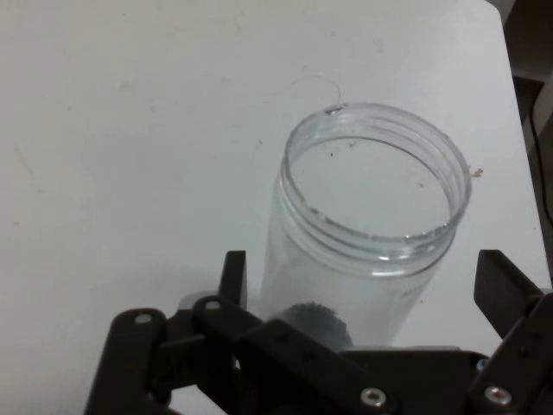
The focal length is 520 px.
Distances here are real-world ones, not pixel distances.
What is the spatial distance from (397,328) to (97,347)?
17.6 centimetres

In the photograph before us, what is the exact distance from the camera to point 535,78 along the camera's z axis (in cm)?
104.4

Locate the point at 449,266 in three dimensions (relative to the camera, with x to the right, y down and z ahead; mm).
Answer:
(117, 41, 356)

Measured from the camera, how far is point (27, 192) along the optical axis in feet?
1.218

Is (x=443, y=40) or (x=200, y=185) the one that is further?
(x=443, y=40)

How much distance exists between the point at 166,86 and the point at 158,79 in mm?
12

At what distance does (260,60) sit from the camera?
1.585 feet

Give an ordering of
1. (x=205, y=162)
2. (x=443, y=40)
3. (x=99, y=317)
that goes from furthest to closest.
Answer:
(x=443, y=40) → (x=205, y=162) → (x=99, y=317)

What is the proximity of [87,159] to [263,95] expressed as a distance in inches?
6.14

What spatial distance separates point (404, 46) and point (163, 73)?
0.765 ft

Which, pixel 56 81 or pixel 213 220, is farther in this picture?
pixel 56 81

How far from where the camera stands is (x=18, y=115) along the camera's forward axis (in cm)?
41.7

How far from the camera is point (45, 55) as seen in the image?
0.465m

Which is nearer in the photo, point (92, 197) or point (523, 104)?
point (92, 197)

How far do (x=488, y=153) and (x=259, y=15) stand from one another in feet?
0.858

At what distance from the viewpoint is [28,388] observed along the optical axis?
0.950 ft

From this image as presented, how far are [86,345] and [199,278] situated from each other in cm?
7.6

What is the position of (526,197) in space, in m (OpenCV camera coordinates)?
(0.190, -0.007, 0.401)

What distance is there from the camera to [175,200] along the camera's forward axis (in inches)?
14.78

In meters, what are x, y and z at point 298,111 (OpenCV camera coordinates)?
(0.018, -0.081, 0.443)

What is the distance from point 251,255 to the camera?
35.1cm

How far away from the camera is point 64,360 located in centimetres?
30.0

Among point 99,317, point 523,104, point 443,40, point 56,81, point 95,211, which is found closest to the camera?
point 99,317
